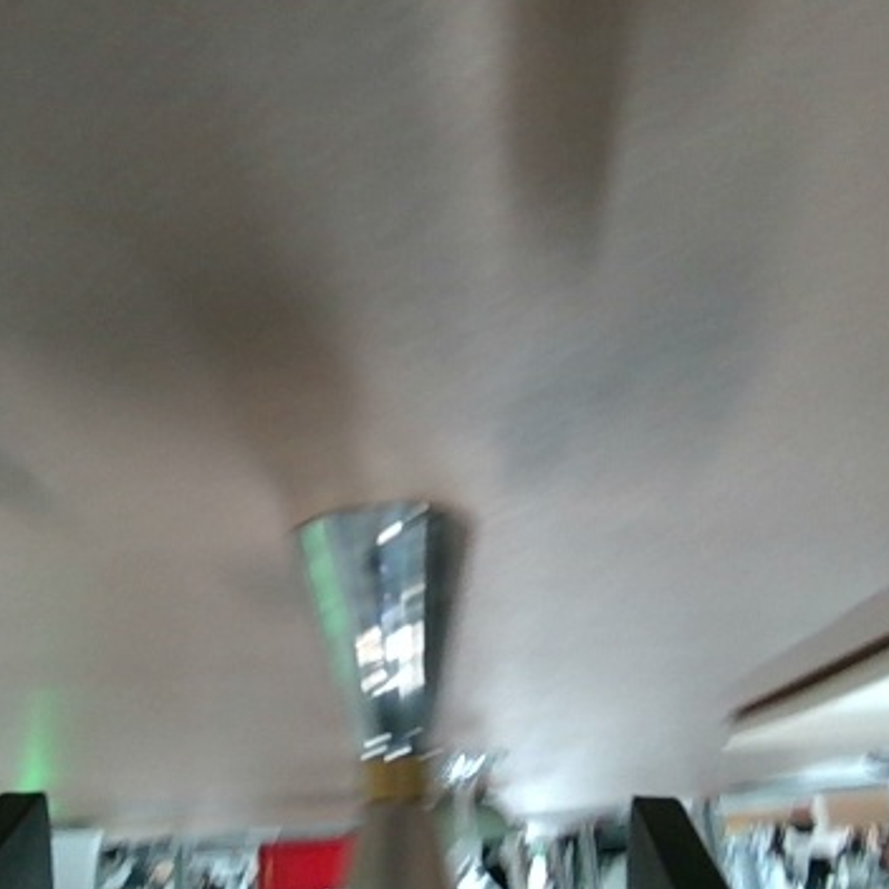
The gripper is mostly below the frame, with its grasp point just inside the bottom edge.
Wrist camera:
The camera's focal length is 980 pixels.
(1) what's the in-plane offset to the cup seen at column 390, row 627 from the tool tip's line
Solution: right by 0.8 cm, then up by 2.9 cm
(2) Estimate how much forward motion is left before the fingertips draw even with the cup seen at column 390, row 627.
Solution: ~4.2 cm
